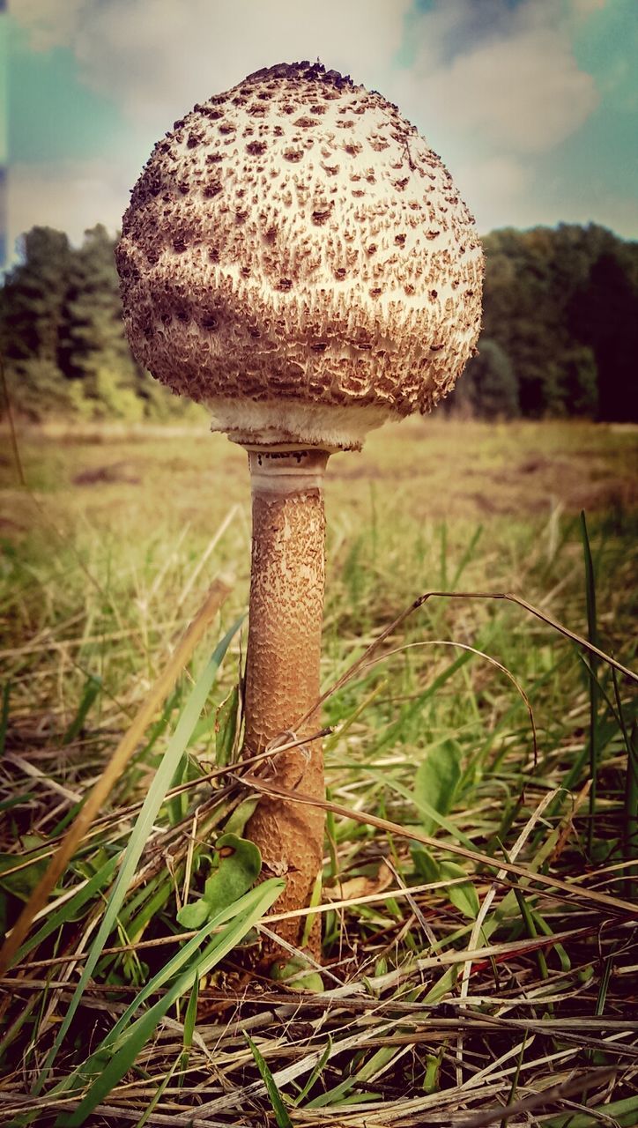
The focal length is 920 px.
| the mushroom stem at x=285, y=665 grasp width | 1.4 centimetres |
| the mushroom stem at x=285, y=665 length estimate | 10.1 centimetres |
